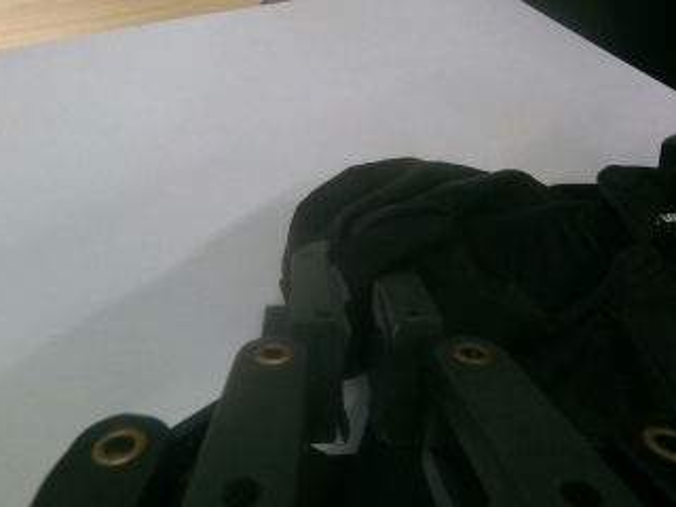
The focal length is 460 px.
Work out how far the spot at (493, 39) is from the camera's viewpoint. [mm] 425
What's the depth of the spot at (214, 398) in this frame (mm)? 166
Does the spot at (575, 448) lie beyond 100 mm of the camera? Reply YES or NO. NO
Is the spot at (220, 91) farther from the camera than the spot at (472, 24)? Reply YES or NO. NO
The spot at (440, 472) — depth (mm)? 69
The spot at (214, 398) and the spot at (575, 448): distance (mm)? 137
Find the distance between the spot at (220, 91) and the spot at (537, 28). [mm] 351
